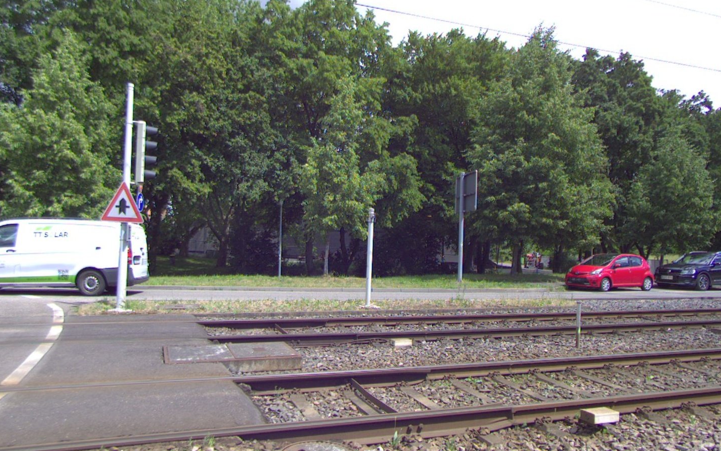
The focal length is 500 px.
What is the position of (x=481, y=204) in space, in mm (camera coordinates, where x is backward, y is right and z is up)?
(-23046, 5452, 884)

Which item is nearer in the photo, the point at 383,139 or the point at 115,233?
the point at 115,233

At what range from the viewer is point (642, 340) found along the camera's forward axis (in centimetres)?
883

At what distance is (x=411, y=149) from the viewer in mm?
29980

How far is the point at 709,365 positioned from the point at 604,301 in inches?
261

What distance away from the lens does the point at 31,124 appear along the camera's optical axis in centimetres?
1632

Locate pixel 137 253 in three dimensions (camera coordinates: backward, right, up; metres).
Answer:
(-12.03, -5.59, -0.66)

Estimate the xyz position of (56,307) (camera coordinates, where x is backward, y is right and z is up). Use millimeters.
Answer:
(-8422, -5415, -1389)

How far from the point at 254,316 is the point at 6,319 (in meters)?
3.83

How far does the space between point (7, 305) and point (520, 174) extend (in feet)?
62.5

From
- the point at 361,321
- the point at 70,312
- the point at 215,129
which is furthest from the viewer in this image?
the point at 215,129

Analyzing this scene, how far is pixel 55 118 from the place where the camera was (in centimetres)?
1594

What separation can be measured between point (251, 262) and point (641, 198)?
821 inches

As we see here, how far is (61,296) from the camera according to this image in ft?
32.5

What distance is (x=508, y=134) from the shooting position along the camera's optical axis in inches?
911

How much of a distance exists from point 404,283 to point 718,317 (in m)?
8.21

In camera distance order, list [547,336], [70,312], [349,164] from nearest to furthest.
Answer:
[70,312] < [547,336] < [349,164]

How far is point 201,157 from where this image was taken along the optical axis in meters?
21.8

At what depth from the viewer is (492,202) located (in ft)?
72.7

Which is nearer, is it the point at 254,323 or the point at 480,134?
the point at 254,323

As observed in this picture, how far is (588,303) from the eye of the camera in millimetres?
13007

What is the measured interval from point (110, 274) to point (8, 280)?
244cm

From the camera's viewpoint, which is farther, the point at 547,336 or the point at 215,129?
the point at 215,129
